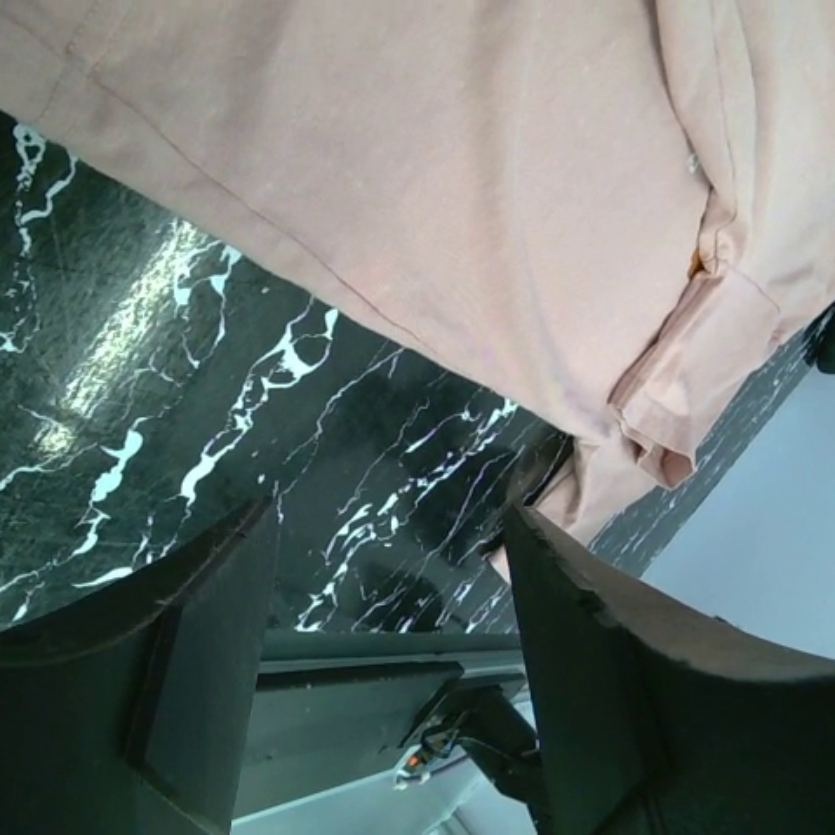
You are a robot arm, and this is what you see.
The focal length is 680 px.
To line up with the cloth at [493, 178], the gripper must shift right.
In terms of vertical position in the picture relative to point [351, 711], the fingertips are further up.
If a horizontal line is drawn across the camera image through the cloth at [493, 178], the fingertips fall below it.
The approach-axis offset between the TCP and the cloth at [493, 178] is 15.2 centimeters.
